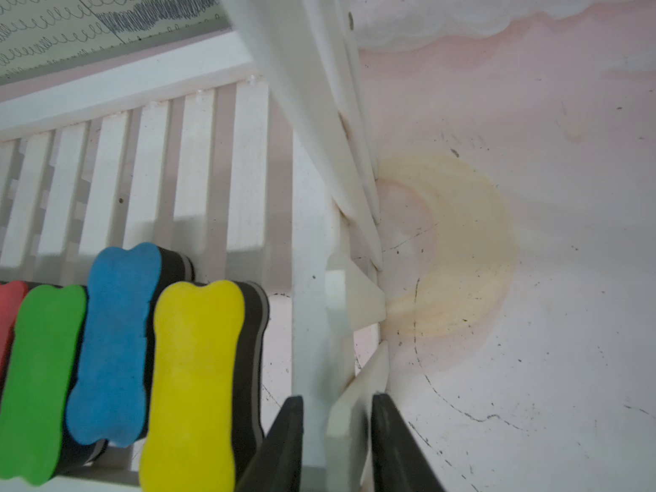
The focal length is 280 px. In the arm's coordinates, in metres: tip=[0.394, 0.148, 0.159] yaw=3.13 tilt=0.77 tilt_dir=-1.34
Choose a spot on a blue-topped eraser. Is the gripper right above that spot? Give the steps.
Blue-topped eraser: at (130, 276)
Going straight down, the gripper lands at: (334, 410)
Error right in the picture ≈ -0.085 m
Error up in the picture ≈ 0.044 m
Picture right, in the arm's axes = (cos(yaw), sin(yaw)) = (cos(3.13), sin(3.13)) = (-1.000, 0.012)
Picture up, in the arm's axes = (-sin(yaw), cos(yaw)) = (-0.012, -1.000)
Move = error right * picture right + error up * picture up = -0.085 * (-1.000, 0.012) + 0.044 * (-0.012, -1.000) = (0.084, -0.045) m
Goal = tip + move = (0.394, 0.148) + (0.084, -0.045) = (0.478, 0.103) m
Length of the move = sqrt(0.084^2 + (-0.045)^2) = 0.095 m
Lined up (within 0.02 m)? 0.095 >= 0.02, so no
